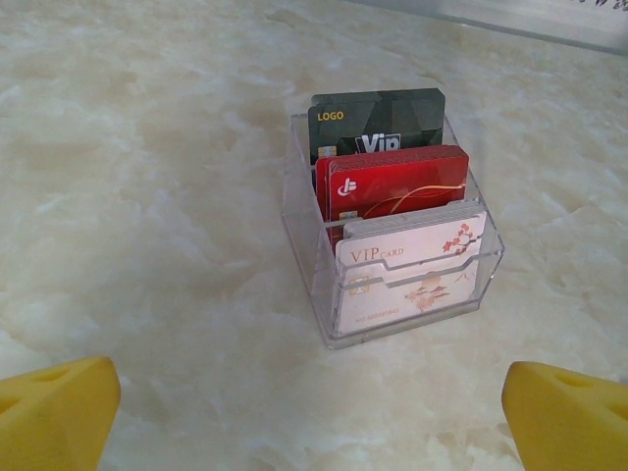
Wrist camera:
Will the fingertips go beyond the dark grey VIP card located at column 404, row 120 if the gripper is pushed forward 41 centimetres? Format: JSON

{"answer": true}

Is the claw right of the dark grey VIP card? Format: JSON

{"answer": false}

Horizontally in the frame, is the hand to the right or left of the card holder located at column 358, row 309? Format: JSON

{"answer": "left"}

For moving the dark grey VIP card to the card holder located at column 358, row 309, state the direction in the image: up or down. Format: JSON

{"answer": "down"}

